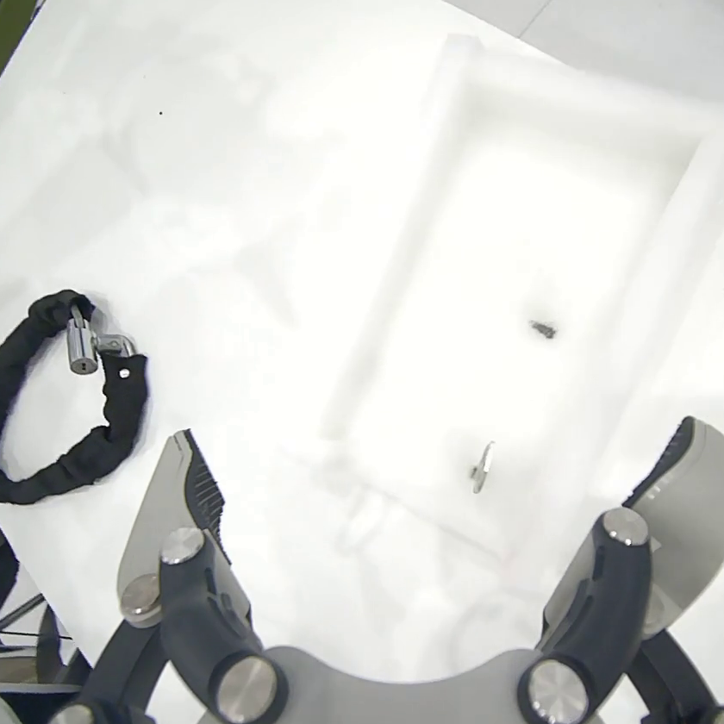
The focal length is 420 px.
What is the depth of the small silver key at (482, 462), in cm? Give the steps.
Actual span ≈ 3.2 cm
Endpoints: (472, 491), (490, 441)
Span in the image = √((490 − 472)² + (491 − 441)²) = 53 px
Distance = focal length × actual span / span in the image = 420 × 3.2 / 53 = 25.4 cm
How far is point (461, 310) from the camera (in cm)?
24.9
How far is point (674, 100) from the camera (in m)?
0.186
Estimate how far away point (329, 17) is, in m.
0.280
